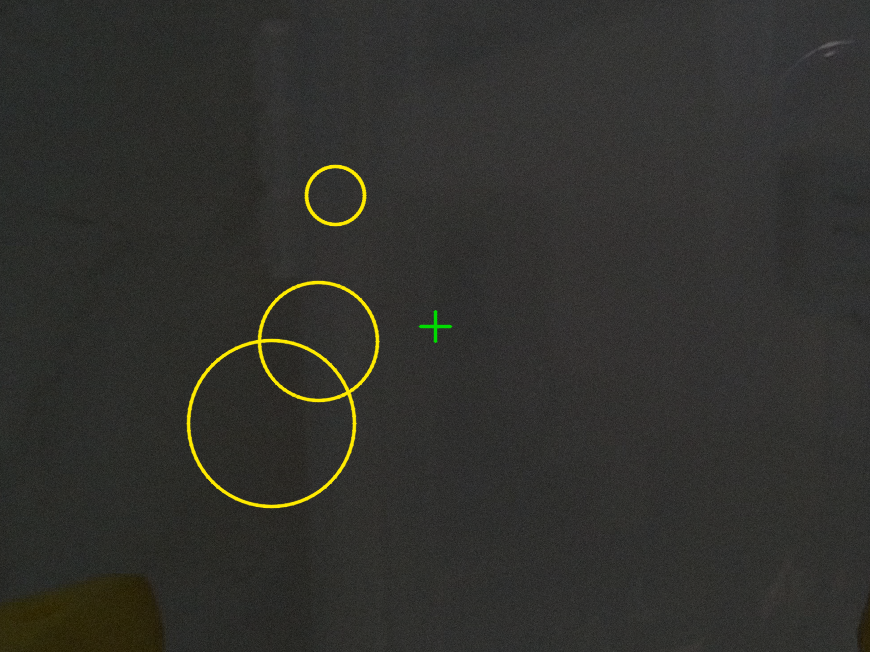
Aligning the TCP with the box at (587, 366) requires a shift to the right.
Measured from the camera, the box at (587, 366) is 8.5 inches away.
